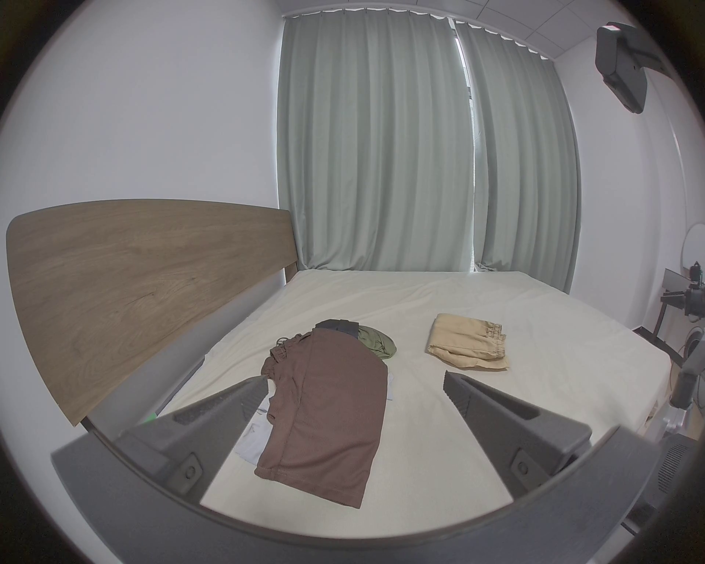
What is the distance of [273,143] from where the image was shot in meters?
1.149

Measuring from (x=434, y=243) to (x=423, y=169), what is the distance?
567mm

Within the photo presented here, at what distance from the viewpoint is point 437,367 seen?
46.9cm

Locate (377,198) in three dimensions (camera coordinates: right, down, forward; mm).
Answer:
(186, -623, 1341)

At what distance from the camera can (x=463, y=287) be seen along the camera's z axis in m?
1.067

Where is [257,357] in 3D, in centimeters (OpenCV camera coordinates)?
(-27.4, 21.6, 49.5)

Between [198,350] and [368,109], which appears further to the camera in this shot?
[368,109]

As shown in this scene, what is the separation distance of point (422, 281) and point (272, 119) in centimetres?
160.5

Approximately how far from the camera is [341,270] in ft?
4.860

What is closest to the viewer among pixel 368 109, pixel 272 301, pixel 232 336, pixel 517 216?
pixel 232 336

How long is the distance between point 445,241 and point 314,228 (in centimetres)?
103.3

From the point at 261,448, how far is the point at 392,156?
5.204 ft

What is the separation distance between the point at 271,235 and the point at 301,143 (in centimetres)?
76.5

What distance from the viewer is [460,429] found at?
0.288m

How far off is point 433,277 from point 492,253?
2.129 ft

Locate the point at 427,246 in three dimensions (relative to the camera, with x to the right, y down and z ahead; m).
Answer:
(0.591, -0.283, 1.423)

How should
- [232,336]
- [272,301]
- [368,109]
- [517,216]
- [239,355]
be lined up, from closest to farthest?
[239,355], [232,336], [272,301], [368,109], [517,216]

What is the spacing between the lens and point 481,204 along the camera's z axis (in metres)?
1.260

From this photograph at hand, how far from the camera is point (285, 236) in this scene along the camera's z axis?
50.24 inches

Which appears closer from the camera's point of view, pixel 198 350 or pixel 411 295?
pixel 198 350

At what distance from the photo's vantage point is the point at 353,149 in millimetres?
1218

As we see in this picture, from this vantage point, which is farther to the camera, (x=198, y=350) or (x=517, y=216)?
(x=517, y=216)

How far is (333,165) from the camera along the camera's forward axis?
1260 mm
